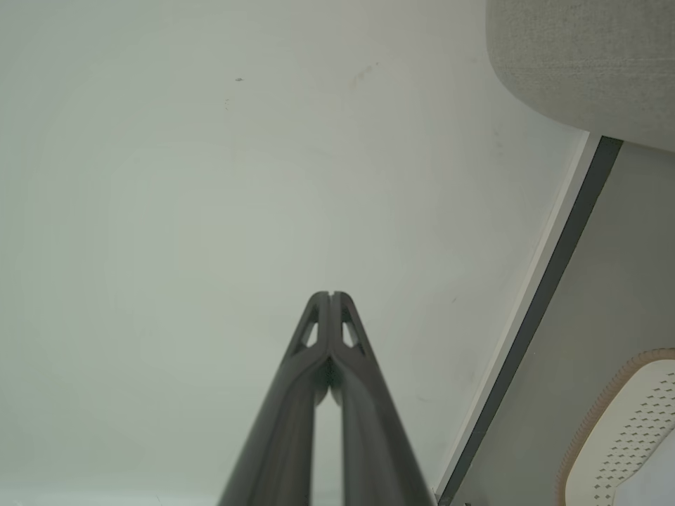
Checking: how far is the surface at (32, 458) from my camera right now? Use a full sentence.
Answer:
The distance from the camera to the surface at (32, 458) is 76.0 cm.
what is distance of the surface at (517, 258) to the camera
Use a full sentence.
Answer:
The surface at (517, 258) sits 64.1 cm from the camera.
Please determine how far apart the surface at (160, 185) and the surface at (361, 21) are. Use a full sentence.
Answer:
The surface at (160, 185) and the surface at (361, 21) are 37.1 cm apart.
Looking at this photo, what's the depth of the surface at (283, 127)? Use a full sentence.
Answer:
The distance from the camera to the surface at (283, 127) is 51.2 cm.
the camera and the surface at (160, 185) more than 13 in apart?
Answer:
yes
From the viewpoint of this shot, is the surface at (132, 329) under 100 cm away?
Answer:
yes
